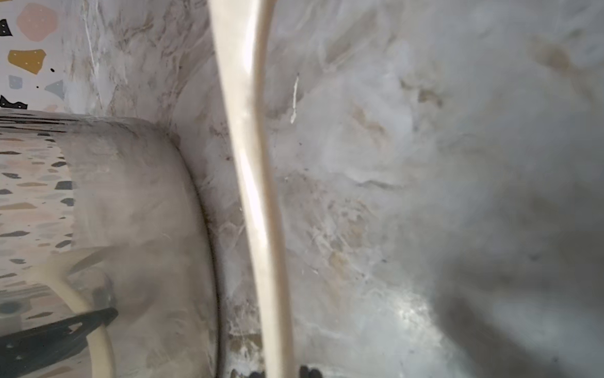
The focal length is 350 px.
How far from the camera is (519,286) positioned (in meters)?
0.088

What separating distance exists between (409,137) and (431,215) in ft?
0.075

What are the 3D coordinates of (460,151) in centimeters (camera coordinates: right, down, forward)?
(4.3, -1.0, 9.7)

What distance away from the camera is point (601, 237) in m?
0.076

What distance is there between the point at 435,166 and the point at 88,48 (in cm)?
47.7

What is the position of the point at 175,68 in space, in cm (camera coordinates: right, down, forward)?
(-8.7, -7.7, 23.4)

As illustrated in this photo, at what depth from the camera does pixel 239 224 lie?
0.183 m

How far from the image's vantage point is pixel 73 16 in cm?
49.4

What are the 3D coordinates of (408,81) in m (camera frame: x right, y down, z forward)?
(0.032, -0.030, 0.107)

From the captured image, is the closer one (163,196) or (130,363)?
(130,363)

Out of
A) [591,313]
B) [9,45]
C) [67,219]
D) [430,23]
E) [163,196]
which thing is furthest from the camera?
[9,45]

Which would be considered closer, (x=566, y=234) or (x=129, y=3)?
(x=566, y=234)

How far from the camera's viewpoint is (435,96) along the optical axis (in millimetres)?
101

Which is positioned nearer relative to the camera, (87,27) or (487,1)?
(487,1)

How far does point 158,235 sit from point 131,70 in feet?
0.627

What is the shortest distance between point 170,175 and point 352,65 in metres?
0.129

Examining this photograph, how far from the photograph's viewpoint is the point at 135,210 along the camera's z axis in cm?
17.8

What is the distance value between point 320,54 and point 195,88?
10.8cm

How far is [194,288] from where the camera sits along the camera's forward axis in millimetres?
187

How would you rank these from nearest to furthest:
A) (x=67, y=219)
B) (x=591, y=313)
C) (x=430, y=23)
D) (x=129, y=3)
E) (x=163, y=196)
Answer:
(x=591, y=313) < (x=430, y=23) < (x=67, y=219) < (x=163, y=196) < (x=129, y=3)

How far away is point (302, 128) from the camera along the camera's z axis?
143 mm

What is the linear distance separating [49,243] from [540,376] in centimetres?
18.1

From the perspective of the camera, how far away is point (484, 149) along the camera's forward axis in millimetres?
92
